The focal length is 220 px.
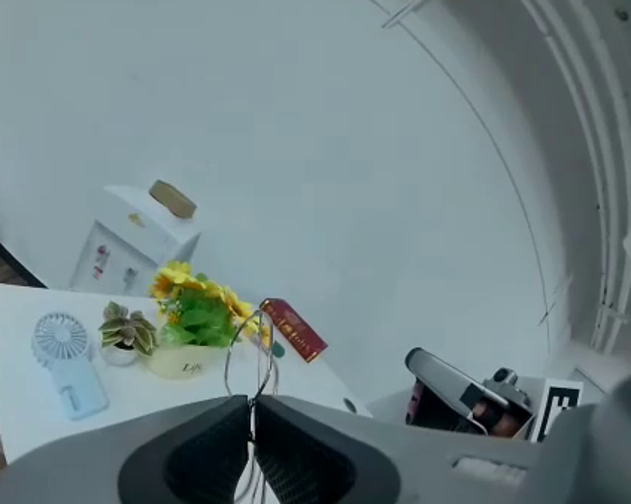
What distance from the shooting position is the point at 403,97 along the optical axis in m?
1.000

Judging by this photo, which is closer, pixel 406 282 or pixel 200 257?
pixel 200 257

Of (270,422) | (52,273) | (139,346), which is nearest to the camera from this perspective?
(270,422)

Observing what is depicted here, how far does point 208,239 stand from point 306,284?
0.492 m

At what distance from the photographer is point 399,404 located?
1.505 metres

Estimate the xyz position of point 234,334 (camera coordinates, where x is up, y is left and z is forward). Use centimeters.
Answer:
(-14.1, 13.3, 34.8)

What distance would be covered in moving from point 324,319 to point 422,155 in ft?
3.073

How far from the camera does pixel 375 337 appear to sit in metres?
1.245

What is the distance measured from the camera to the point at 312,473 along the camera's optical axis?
58 mm

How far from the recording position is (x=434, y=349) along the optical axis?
4.671 feet

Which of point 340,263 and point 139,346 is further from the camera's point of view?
point 340,263

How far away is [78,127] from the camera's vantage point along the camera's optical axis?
0.615 meters

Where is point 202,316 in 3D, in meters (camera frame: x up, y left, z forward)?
(-0.092, 0.160, 0.285)

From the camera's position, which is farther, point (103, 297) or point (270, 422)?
point (103, 297)

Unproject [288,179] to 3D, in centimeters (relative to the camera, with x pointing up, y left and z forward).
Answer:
(30.3, 10.3, 93.6)

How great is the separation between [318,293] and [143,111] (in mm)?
1139

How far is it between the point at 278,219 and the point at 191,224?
36.0 cm

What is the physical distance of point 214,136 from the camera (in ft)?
2.684

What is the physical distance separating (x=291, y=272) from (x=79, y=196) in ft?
3.519

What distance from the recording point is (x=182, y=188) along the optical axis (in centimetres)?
81.9

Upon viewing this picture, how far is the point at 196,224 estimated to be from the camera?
0.808 metres

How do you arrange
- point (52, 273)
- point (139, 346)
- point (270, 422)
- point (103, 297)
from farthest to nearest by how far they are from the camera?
1. point (52, 273)
2. point (103, 297)
3. point (139, 346)
4. point (270, 422)

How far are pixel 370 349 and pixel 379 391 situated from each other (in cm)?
41.2
